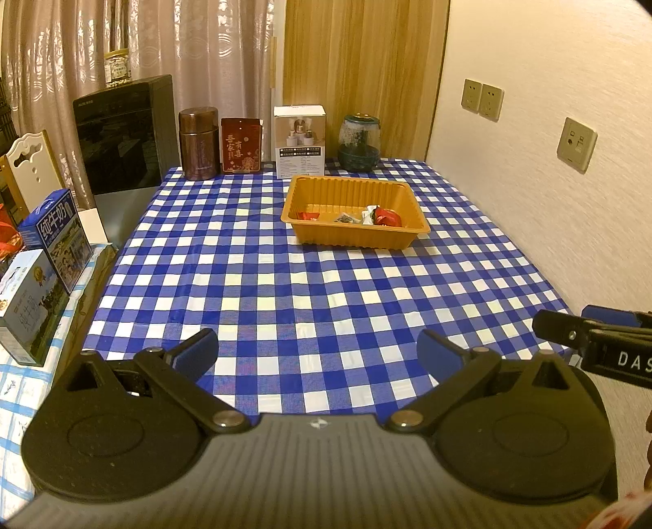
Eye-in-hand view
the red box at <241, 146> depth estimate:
76 centimetres
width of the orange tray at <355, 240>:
27 centimetres
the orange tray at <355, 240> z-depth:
56 centimetres
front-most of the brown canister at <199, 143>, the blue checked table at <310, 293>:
The blue checked table
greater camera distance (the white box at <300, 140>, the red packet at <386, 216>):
The white box
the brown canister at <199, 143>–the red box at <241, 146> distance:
11 centimetres
